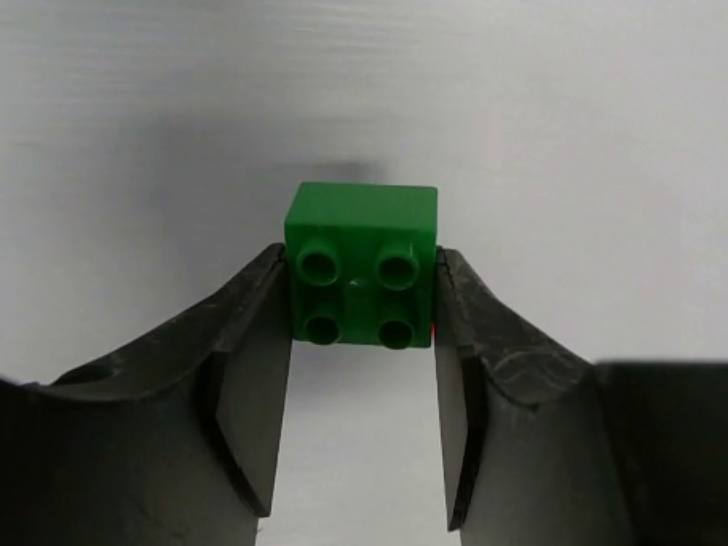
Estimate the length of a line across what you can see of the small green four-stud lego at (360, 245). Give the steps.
Physical span ≈ 3.6 cm
Edge pixels: (356, 344), (363, 184)
Apparent span = sqrt((363 - 356)^2 + (344 - 184)^2) = 160 px
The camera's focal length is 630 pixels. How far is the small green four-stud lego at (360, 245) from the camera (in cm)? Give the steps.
Depth = focal length * physical span / apparent span = 630 * 3.6 / 160 = 14.2 cm
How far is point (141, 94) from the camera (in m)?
0.148
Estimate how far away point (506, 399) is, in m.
0.061
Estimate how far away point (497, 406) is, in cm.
6.3
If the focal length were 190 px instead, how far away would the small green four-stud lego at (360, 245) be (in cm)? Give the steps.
Depth = focal length * physical span / apparent span = 190 * 3.6 / 160 = 4.3 cm
